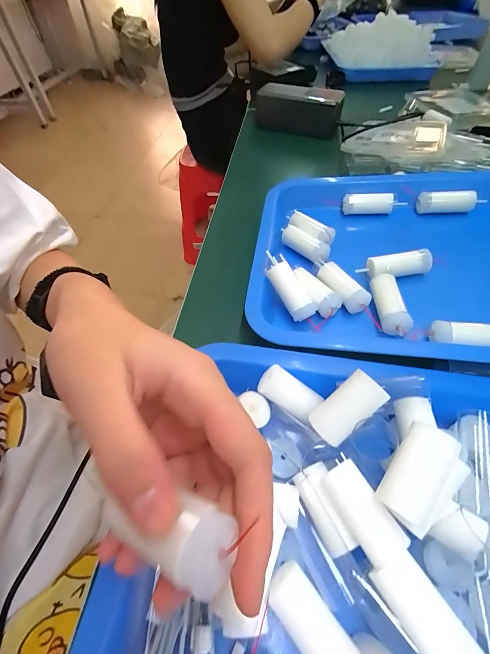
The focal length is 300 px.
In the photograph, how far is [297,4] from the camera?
62.7 centimetres

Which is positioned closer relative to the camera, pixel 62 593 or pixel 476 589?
pixel 476 589

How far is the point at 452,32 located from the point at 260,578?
132.8 centimetres

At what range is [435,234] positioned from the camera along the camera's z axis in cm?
32.2

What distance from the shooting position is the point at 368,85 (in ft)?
2.022

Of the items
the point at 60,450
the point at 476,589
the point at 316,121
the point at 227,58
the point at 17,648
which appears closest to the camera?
the point at 476,589

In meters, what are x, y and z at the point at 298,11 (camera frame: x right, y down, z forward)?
(0.119, -0.706, 0.637)

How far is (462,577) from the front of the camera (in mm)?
152

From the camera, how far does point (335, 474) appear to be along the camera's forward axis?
0.150 meters

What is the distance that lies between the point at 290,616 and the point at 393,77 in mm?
852

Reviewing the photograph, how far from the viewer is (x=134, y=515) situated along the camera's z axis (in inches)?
3.67

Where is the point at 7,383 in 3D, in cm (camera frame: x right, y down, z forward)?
(-24.5, 5.8, 30.8)

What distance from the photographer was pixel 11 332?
30.8 cm

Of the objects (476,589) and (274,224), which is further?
(274,224)

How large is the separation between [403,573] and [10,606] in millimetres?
312

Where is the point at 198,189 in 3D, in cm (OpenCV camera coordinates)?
(-17.3, -51.7, 108.7)

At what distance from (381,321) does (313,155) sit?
1.109 ft

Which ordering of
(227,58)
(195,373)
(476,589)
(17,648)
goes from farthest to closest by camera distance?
1. (227,58)
2. (17,648)
3. (476,589)
4. (195,373)

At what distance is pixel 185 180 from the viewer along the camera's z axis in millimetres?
1100

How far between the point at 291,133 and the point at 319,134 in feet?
0.176

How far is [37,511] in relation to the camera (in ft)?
0.948

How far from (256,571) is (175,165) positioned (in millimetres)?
1407
